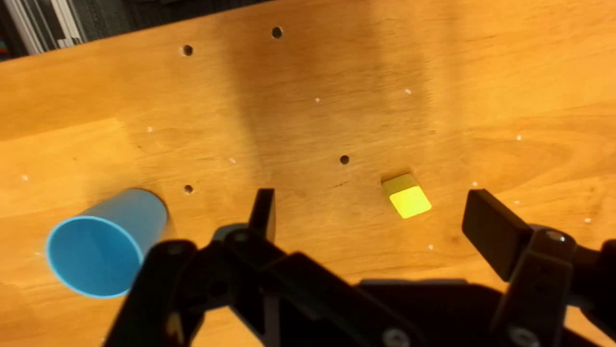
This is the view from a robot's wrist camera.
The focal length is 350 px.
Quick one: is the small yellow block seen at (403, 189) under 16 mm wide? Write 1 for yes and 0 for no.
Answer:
0
